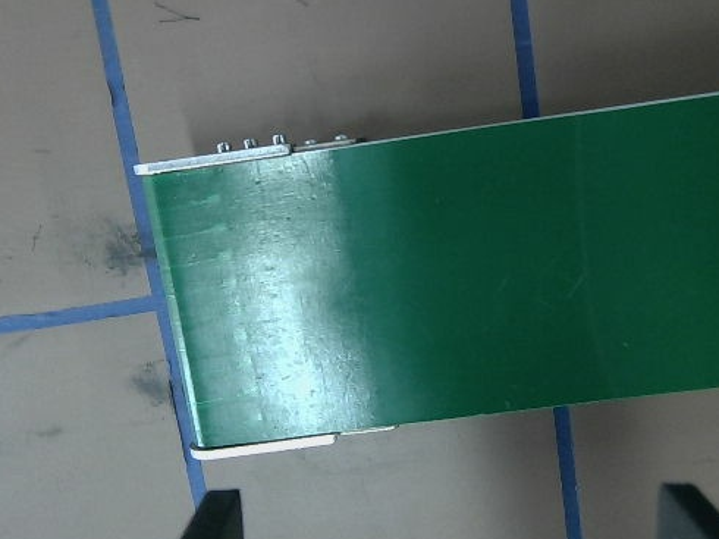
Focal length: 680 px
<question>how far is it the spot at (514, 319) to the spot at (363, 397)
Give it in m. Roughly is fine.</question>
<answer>Straight line: 0.09 m.</answer>
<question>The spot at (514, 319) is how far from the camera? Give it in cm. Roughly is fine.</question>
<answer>Its depth is about 35 cm.</answer>
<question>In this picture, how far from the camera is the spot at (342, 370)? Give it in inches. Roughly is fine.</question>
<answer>Somewhere near 14 in.</answer>
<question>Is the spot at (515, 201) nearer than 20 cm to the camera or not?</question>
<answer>No</answer>
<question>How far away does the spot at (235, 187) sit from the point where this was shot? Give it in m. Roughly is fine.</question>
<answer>0.35 m from the camera.</answer>
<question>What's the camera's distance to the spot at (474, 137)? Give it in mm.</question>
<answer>The camera is 335 mm from the spot at (474, 137).</answer>
